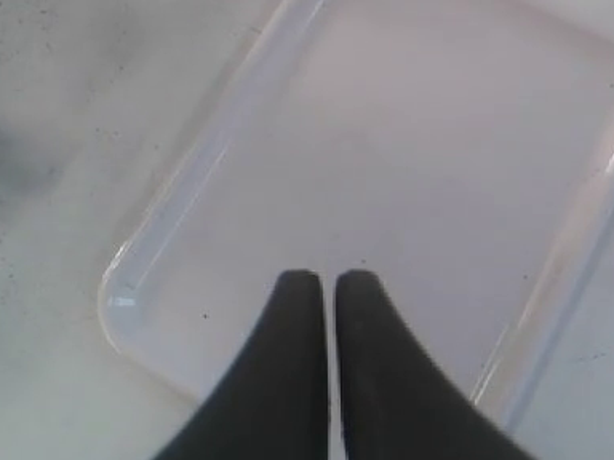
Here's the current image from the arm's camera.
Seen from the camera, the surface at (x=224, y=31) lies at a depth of 44 cm.
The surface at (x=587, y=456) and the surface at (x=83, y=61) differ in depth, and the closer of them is the surface at (x=587, y=456).
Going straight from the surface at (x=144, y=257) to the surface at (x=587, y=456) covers 23 cm.
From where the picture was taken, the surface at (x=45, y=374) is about 39 cm away.
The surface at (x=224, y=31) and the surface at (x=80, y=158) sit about 11 cm from each other.
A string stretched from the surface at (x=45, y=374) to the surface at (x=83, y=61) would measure 17 cm.
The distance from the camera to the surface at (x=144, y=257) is 40 cm.
